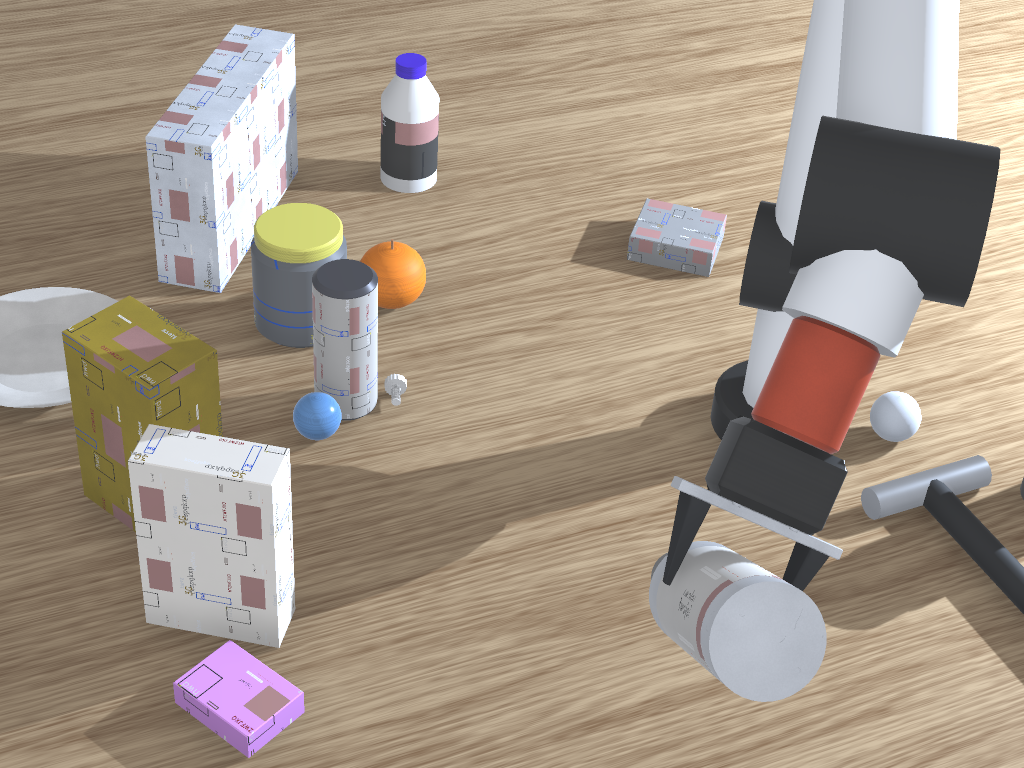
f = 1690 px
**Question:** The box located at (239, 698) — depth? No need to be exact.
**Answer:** 1.2 m.

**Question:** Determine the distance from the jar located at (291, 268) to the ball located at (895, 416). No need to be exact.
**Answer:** 0.5 m.

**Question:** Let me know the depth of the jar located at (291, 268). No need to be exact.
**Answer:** 1.4 m.

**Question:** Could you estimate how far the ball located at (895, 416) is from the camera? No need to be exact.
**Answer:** 1.4 m.

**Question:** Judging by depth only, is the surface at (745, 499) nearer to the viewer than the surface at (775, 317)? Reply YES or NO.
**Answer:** YES.

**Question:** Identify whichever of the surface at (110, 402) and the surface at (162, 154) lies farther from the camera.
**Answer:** The surface at (162, 154).

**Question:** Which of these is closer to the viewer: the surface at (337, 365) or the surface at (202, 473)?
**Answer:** The surface at (202, 473).

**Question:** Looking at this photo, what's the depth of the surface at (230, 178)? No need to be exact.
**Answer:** 1.5 m.

